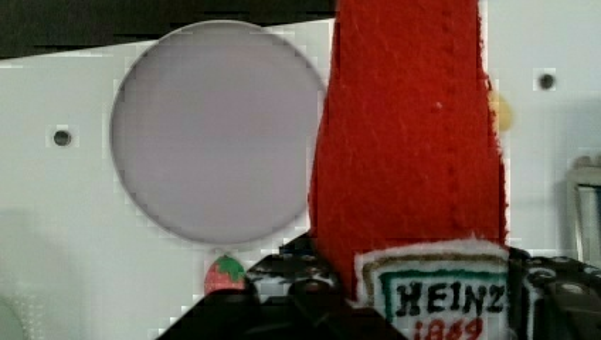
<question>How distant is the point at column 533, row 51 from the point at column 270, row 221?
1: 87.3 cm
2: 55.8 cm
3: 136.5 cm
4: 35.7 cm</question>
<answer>4</answer>
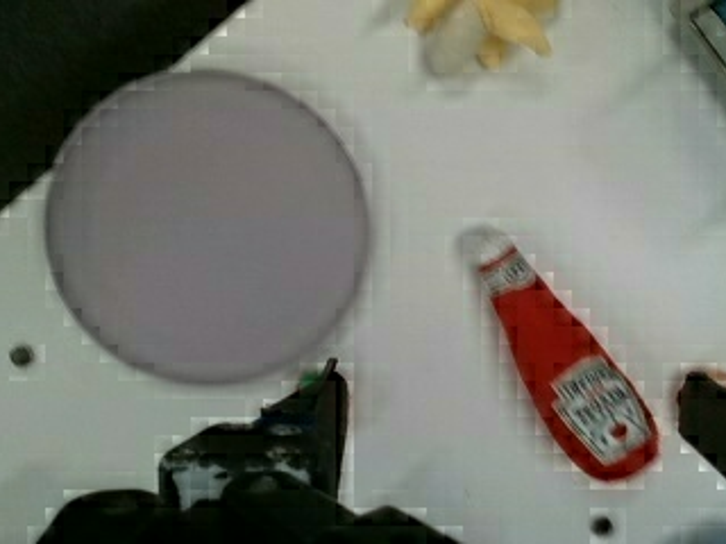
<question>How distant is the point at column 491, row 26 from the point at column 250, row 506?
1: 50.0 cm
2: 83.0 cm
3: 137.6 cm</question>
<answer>1</answer>
